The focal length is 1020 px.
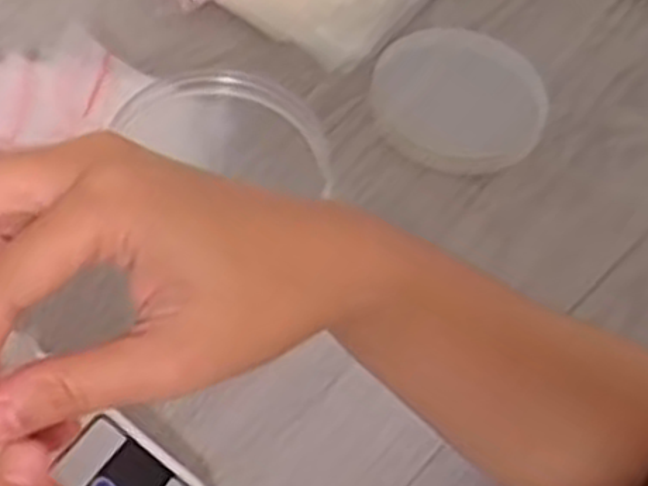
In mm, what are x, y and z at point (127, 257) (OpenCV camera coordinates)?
(-50, 4, 255)

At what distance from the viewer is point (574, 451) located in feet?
1.24

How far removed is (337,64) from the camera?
1.933 ft

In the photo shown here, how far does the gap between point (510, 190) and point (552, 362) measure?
22.4 cm

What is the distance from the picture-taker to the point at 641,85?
643 mm

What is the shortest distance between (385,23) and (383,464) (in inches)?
10.53

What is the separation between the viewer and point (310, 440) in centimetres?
46.1

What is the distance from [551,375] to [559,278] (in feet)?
0.62

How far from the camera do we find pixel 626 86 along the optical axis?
641 millimetres

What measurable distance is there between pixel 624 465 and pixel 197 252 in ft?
0.67

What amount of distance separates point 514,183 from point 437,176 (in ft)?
0.14

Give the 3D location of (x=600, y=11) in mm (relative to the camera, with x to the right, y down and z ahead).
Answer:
(181, -152, 670)

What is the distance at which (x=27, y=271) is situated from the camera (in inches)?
9.82

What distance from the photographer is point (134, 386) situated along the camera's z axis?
26.0 centimetres

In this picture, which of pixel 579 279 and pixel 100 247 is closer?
pixel 100 247

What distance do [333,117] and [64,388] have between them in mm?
345

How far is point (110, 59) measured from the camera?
0.55 metres

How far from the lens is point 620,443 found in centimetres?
37.8

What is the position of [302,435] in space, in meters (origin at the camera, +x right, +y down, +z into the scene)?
(-0.010, 0.086, 0.463)
